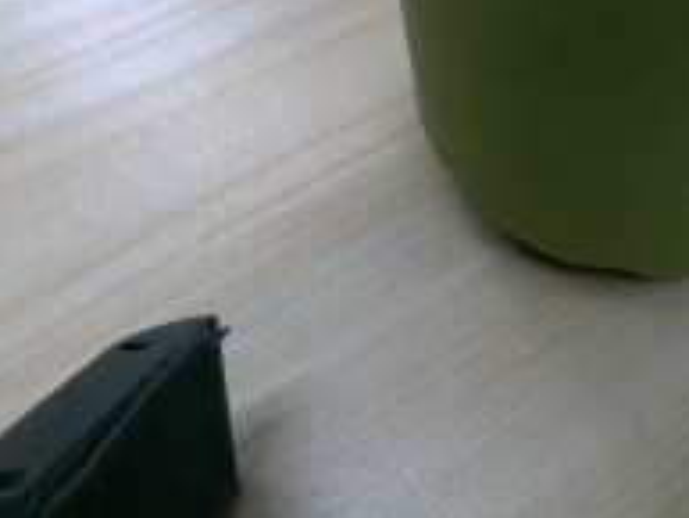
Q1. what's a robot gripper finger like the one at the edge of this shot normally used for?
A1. It's used for grasping and holding objects.

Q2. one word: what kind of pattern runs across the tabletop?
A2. Woodgrain

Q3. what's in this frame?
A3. A rounded green object sits at the upper right on a pale wood-look surface, with a black gripper part at the lower left.

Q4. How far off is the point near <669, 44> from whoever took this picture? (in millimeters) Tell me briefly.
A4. I'd say 70mm.

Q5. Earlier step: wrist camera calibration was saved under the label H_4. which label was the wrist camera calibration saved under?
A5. It was saved under H_4.

